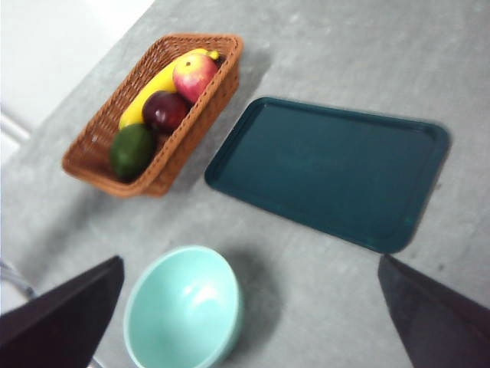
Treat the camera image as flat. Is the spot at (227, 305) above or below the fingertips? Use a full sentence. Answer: In the camera image, the spot at (227, 305) is below the fingertips.
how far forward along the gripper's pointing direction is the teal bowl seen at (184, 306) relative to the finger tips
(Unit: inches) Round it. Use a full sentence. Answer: To be level with the teal bowl seen at (184, 306), the gripper must still advance 8 in.
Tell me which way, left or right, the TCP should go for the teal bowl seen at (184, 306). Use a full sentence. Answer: The teal bowl seen at (184, 306) lies to the gripper's left.
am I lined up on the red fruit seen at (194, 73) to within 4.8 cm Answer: no
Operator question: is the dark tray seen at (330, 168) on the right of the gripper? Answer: yes
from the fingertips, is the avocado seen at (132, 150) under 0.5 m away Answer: yes
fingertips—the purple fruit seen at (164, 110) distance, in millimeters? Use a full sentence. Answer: Measured from the fingertips, the purple fruit seen at (164, 110) is 409 mm away.
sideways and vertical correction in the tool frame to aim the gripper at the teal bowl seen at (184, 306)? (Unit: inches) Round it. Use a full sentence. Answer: In the gripper's own frame, pointing the fingers straight at the teal bowl seen at (184, 306) calls for a shift of 3 in to the left and 8 in down.
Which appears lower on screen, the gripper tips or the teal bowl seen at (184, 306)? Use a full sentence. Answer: In the photo, the teal bowl seen at (184, 306) appears lower than the gripper tips.
